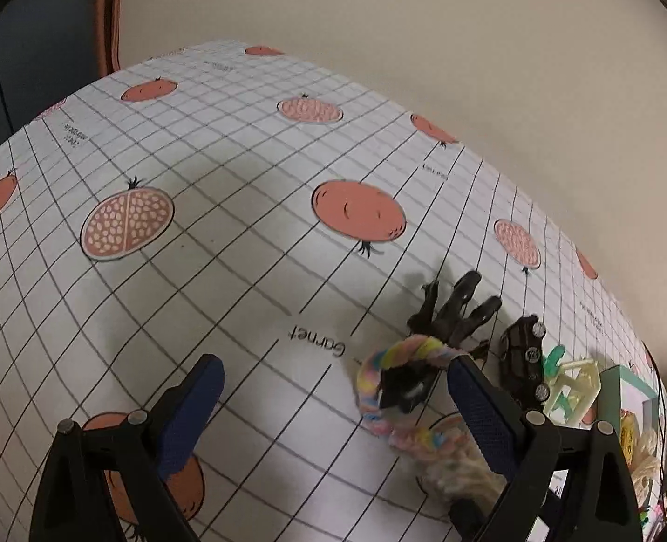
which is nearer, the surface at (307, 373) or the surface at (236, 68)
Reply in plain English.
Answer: Between the surface at (307, 373) and the surface at (236, 68), the one that comes first in depth is the surface at (307, 373).
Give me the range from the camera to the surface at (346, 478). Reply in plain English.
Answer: Along the camera's viewing axis, the surface at (346, 478) is 110 mm out.
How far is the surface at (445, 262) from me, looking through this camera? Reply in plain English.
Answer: Looking through the camera, the surface at (445, 262) is about 200 mm away.
